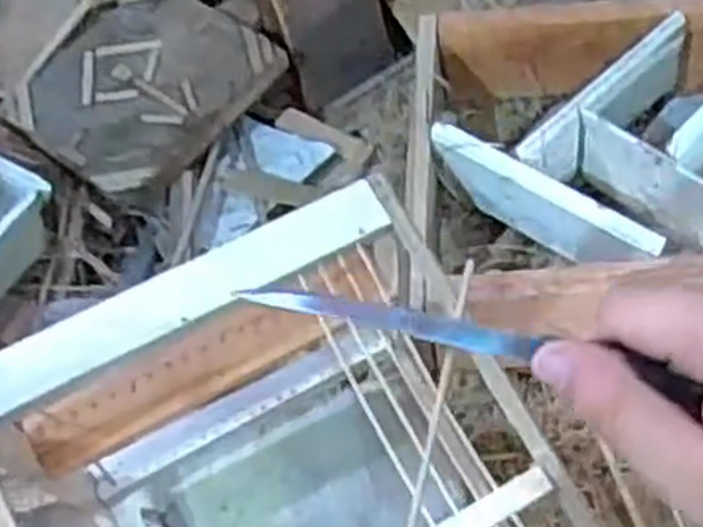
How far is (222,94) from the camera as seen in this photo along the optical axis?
3.822 ft

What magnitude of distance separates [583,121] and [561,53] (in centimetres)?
16.5

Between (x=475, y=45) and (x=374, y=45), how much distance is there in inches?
6.91

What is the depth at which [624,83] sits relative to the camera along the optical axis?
0.959 metres

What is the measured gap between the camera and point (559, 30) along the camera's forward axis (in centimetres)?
108.0

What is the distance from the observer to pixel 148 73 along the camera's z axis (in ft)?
3.883

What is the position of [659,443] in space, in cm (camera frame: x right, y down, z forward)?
(9.1, 5.3, 28.9)

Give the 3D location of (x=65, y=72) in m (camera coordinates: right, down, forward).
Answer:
(-0.307, -0.213, 1.224)

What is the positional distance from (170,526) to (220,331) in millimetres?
179

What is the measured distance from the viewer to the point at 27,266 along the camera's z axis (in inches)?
43.65

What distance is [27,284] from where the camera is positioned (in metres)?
1.118

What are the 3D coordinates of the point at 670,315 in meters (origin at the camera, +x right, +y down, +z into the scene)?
(0.097, 0.016, 0.297)

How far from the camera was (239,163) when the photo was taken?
1.186 m

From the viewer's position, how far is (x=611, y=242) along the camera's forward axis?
0.874 metres

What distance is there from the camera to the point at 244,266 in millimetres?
488
